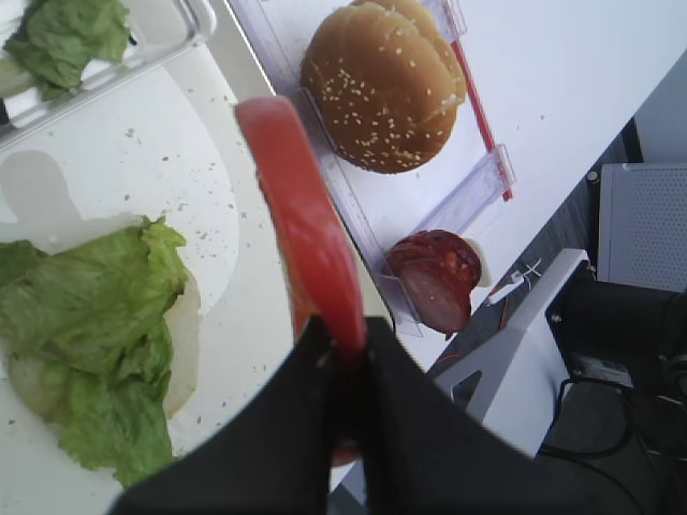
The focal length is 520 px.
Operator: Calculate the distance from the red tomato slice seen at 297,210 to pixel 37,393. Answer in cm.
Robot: 18.4 centimeters
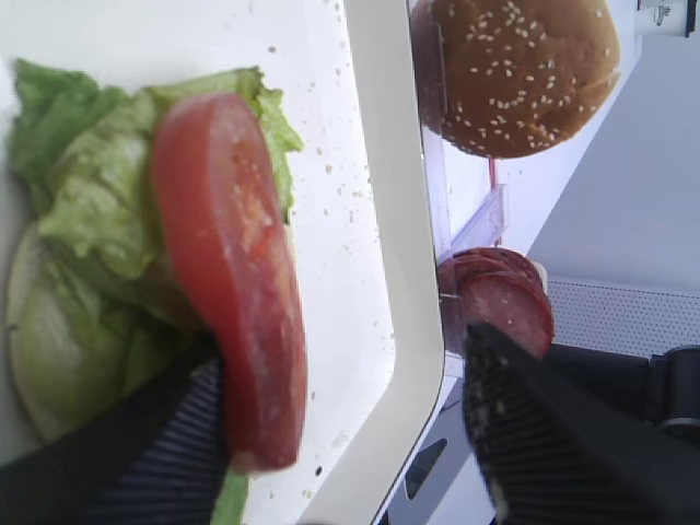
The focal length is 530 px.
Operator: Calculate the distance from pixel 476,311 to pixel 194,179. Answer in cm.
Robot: 20.7 centimeters
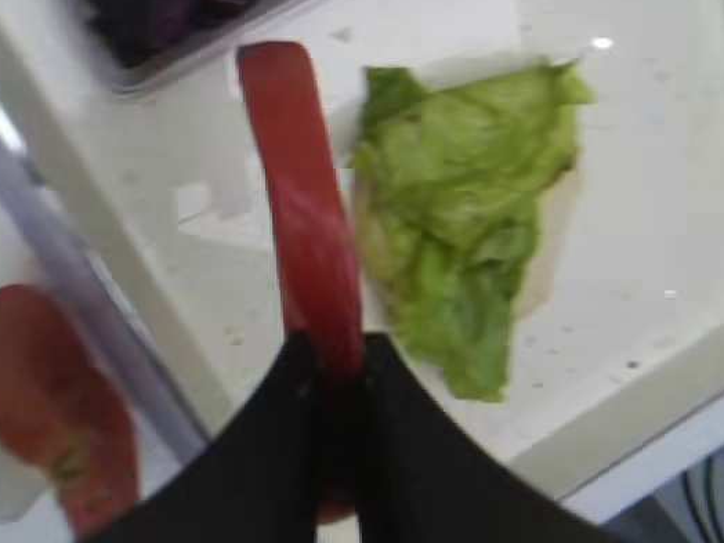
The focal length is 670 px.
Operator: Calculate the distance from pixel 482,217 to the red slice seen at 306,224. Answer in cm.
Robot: 13.3 centimeters
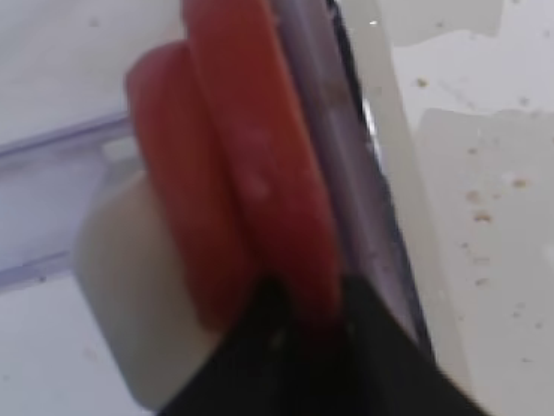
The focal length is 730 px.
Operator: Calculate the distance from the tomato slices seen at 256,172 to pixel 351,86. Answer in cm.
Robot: 6.3 centimeters
